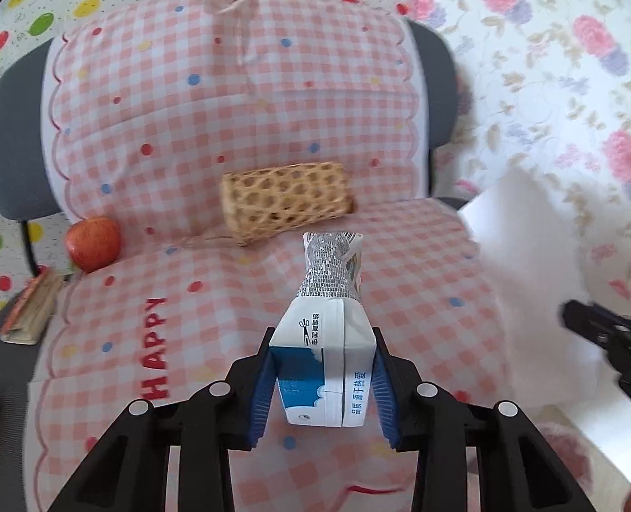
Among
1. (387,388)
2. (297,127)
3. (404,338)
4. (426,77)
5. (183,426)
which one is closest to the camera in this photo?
(183,426)

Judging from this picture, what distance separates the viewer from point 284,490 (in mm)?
109

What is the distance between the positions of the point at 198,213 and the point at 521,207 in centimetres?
35.6

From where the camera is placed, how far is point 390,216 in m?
0.400

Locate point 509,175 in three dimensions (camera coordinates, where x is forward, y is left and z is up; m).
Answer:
(0.162, -0.141, 0.060)

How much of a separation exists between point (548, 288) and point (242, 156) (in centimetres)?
35.3

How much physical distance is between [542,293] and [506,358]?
0.075 metres

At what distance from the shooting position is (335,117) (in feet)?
1.207

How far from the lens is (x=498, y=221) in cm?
17.6

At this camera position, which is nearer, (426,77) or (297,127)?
(297,127)

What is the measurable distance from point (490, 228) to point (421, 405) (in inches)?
6.70

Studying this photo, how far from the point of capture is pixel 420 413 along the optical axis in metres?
0.065

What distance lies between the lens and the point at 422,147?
448mm

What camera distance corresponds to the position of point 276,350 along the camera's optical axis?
0.100 meters

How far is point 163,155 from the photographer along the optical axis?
0.286 meters

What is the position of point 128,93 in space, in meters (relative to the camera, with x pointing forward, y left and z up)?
(0.234, 0.224, 0.196)

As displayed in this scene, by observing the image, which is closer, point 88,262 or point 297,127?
point 88,262

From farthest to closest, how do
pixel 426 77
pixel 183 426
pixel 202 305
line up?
1. pixel 426 77
2. pixel 202 305
3. pixel 183 426

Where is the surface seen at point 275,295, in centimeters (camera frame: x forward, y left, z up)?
(25.1, 3.7, -3.6)

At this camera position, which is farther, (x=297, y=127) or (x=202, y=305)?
(x=297, y=127)

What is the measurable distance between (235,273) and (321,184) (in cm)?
12.9

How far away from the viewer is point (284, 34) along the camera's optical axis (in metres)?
0.290
